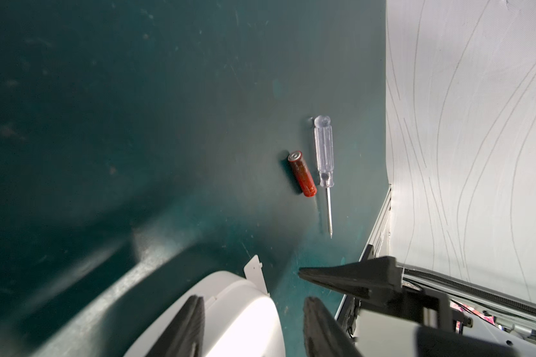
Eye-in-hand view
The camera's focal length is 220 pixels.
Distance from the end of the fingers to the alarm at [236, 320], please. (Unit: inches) 0.7 inches
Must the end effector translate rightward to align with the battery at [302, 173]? Yes
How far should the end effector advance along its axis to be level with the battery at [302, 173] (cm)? 12.1 centimeters
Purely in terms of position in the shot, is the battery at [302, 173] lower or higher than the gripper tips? Higher
